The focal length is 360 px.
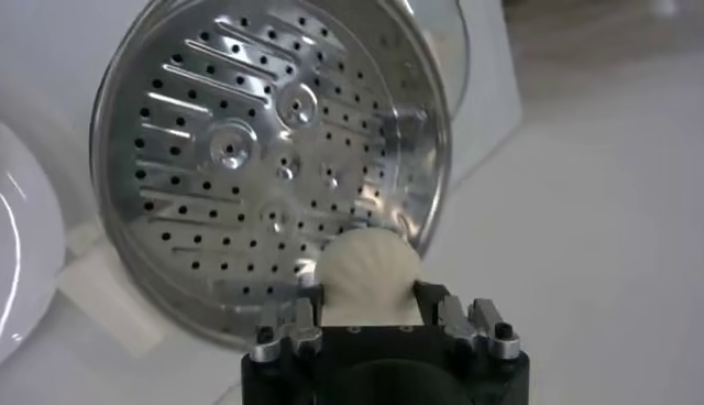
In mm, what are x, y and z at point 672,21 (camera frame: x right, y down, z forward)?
(795, -470, 899)

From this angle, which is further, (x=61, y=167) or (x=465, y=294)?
(x=465, y=294)

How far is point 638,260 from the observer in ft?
1.439

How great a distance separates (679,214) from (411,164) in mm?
366

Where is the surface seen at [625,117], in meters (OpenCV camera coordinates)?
(0.508, -0.173, 0.673)

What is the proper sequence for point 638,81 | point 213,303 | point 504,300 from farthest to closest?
point 638,81 > point 504,300 > point 213,303

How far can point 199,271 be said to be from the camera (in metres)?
0.313

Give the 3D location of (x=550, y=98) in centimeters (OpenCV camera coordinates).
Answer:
(46.3, -26.3, 85.1)

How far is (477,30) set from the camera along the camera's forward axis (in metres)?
0.668

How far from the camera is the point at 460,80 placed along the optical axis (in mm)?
663

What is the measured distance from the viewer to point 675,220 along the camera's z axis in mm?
459

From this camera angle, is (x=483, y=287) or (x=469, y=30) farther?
(x=469, y=30)

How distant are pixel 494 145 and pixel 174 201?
0.649 meters

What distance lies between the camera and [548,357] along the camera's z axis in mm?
396

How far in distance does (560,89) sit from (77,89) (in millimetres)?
939

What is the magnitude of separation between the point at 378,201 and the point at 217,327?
0.212 metres

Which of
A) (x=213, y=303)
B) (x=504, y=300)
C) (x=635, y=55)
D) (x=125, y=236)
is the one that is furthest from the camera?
(x=635, y=55)

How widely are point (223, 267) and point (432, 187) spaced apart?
0.215 meters

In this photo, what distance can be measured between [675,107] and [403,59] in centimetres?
59.0

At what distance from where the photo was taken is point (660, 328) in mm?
370

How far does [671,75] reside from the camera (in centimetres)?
71.5

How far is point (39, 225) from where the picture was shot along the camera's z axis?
336 millimetres

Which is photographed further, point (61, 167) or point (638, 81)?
point (638, 81)
